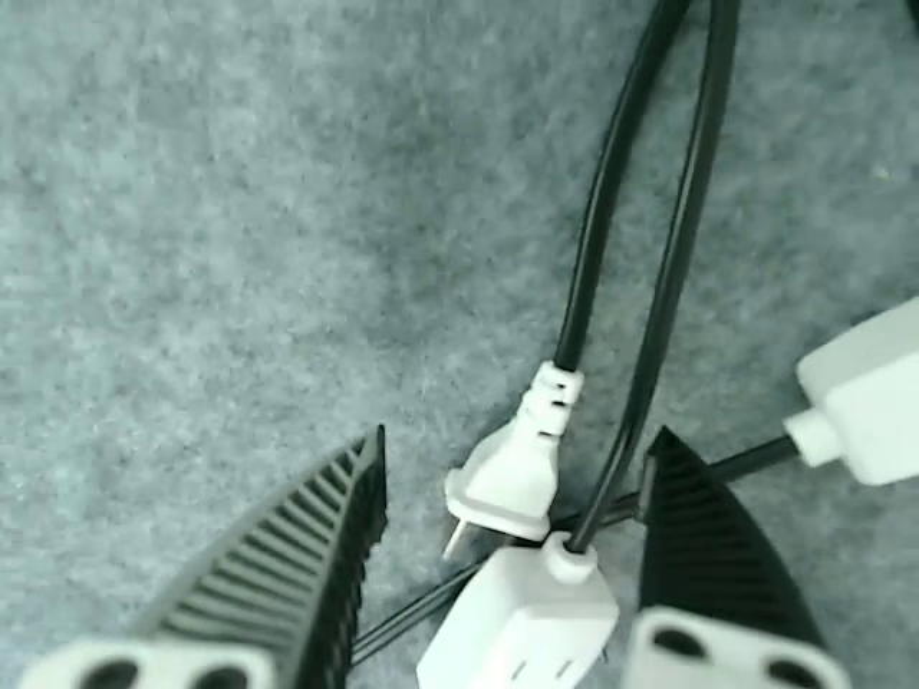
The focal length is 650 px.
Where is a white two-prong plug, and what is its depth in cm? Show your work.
Pixel: (506, 487)
Opposite edges: (471, 453), (558, 474)
Span in the image = √((558 − 471)² + (474 − 453)²) = 89 px
Actual span ≈ 2.0 cm
Distance = focal length × actual span ÷ span in the image = 650 × 2.0 ÷ 89 = 14.6 cm
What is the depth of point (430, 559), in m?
0.164
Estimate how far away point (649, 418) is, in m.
0.153
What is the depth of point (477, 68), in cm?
12.5
